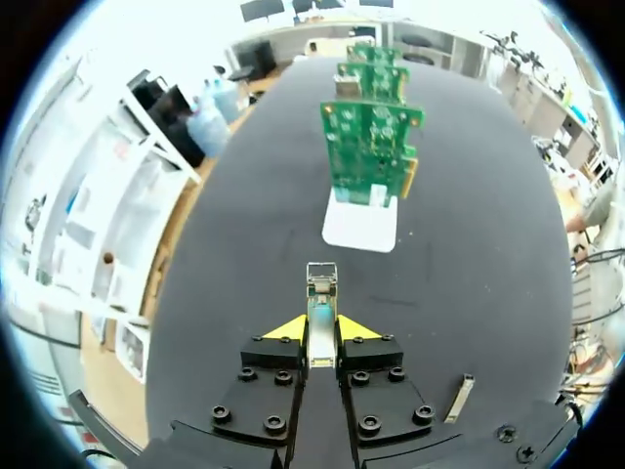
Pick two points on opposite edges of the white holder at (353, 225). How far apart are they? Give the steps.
Physical span ≈ 8.3 cm
Edge pixels: (325, 216), (396, 225)
Span in pixels = √((396 − 325)² + (225 − 216)²) = 72 px
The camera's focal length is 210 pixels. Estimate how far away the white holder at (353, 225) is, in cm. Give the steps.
Distance = focal length × physical span ÷ span in pixels = 210 × 8.3 ÷ 72 = 24.2 cm
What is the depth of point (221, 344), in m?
0.20
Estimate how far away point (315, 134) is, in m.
0.31
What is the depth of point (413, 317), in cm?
19.0
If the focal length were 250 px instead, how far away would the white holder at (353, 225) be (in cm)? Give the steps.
Distance = focal length × physical span ÷ span in pixels = 250 × 8.3 ÷ 72 = 28.8 cm
